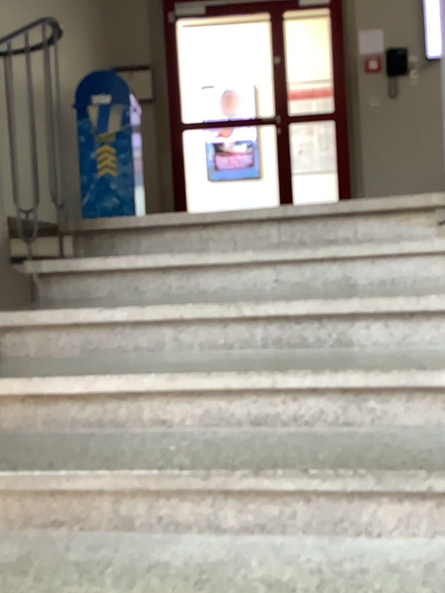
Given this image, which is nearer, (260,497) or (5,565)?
(5,565)

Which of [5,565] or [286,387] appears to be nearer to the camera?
[5,565]

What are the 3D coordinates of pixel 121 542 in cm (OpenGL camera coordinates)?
(-22, -55, -155)

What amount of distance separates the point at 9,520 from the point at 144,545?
0.40 meters

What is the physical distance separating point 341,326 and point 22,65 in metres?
2.42

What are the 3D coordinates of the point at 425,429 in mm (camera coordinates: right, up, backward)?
(495, -325, -1663)

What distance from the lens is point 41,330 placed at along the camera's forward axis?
7.56ft

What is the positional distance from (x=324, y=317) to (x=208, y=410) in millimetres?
501

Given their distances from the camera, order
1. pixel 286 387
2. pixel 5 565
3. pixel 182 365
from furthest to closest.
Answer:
pixel 182 365 > pixel 286 387 > pixel 5 565

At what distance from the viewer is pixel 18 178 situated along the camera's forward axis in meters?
3.45

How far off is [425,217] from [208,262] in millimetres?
864

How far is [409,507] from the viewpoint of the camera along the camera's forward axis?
1540 millimetres

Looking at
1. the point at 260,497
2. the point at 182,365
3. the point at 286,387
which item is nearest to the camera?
the point at 260,497

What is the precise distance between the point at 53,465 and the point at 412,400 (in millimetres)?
935

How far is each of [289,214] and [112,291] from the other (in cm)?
77

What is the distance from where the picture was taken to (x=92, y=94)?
14.6 ft

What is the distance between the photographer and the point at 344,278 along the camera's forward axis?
7.61ft

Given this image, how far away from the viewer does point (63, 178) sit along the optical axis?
3.09 meters

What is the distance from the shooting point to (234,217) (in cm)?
266

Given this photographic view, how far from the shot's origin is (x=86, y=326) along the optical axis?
2.26m

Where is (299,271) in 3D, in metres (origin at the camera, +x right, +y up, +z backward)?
(0.27, 0.09, -2.38)

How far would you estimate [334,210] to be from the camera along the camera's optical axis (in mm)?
2670
